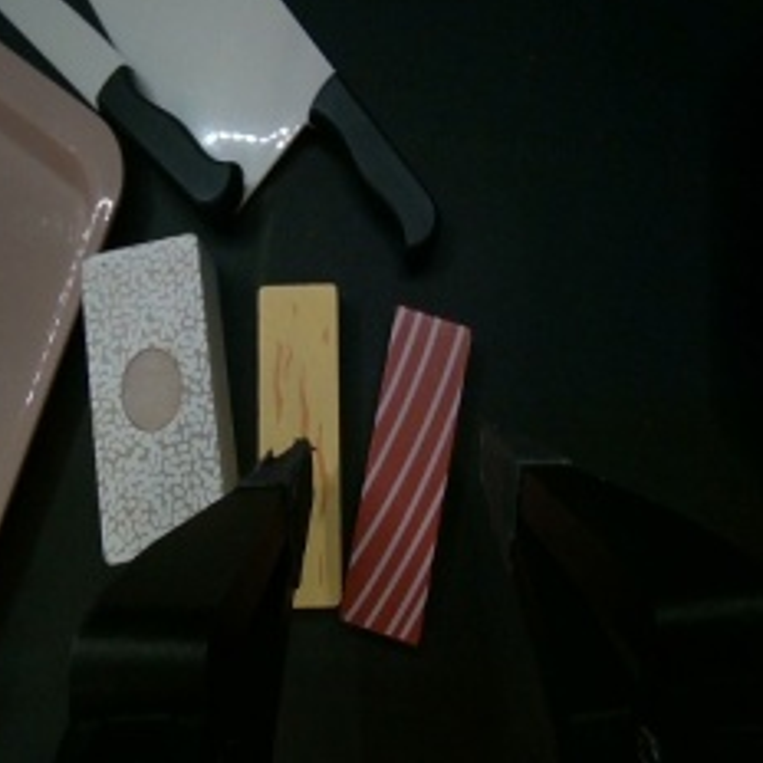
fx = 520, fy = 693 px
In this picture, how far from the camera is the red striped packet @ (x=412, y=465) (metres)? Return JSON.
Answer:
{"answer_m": 0.170}
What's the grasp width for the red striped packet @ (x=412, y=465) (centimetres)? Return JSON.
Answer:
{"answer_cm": 2.6}
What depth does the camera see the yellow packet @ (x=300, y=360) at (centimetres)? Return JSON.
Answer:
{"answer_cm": 17.1}
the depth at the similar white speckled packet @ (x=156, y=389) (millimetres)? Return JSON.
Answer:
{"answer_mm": 164}
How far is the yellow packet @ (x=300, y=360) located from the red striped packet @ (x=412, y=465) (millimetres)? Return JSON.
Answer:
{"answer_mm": 45}
